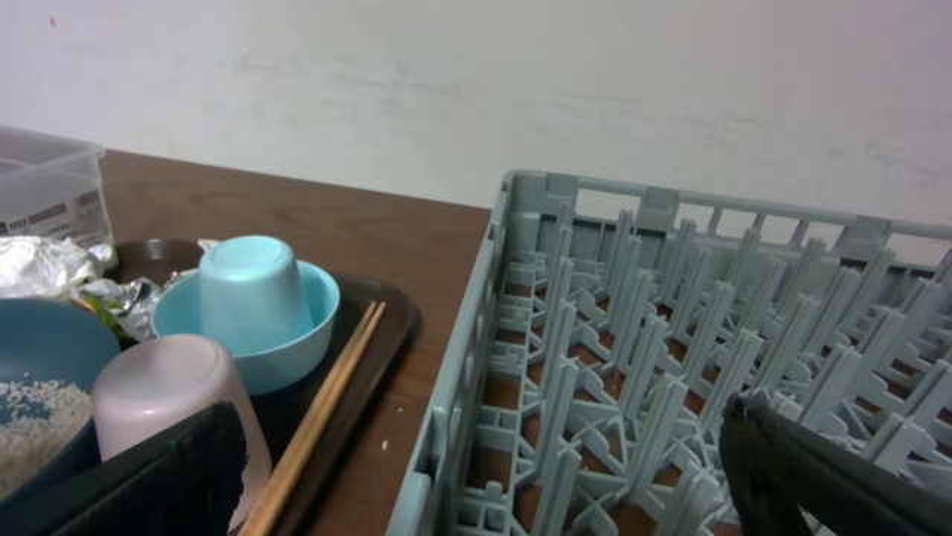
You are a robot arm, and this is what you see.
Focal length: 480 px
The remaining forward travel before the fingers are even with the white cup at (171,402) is 9 centimeters.
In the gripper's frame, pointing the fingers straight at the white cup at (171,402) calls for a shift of 13 centimeters to the left and 7 centimeters down.
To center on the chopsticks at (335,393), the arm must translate left.
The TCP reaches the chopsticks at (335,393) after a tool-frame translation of 9 centimeters to the left, 13 centimeters down and 18 centimeters forward.
